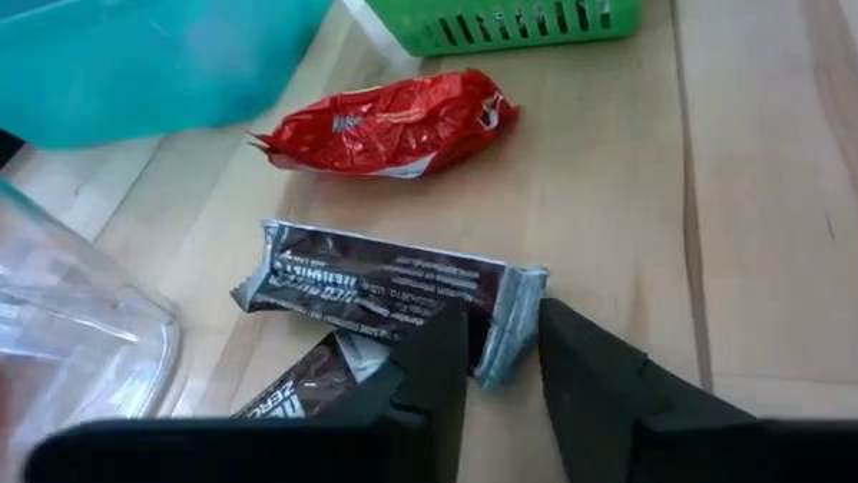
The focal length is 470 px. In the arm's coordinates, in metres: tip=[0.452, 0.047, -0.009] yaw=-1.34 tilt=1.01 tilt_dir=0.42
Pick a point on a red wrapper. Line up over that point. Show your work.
Red wrapper: at (387, 125)
Going straight down, the gripper lands at: (505, 320)
Error right in the image ≈ -0.029 m
Error up in the image ≈ 0.060 m
Image right, in the arm's axes = (cos(yaw), sin(yaw)) = (cos(-1.34), sin(-1.34)) = (0.229, -0.973)
Image up, in the arm's axes = (-sin(yaw), cos(yaw)) = (0.973, 0.229)
Move = error right · image right + error up · image up = -0.029 · (0.229, -0.973) + 0.060 · (0.973, 0.229) = (0.052, 0.042) m
Target = tip + move = (0.452, 0.047) + (0.052, 0.042) = (0.504, 0.089) m
Distance to move = √(0.052² + 0.042²) = 0.067 m
Lined up before moving (within 0.02 m)? 0.067 ≥ 0.02, so no
